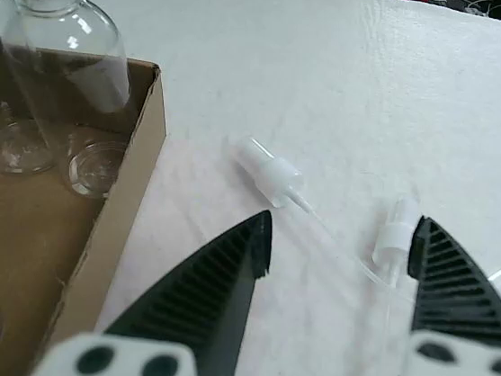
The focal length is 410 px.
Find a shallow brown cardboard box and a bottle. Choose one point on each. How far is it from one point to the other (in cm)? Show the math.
Shallow brown cardboard box: at (63, 240), depth: about 19.5 cm
Bottle: at (68, 64), depth: about 15.2 cm
Offset across the image: about 7.7 cm
Depth offset = 19.5 - 15.2 = 4.3 cm
Distance = sqrt(offset across the image^2 + depth offset^2) = sqrt(7.7^2 + 4.3^2) = 8.8 cm
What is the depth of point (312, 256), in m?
0.21
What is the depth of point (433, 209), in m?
0.24
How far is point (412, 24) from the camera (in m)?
0.36
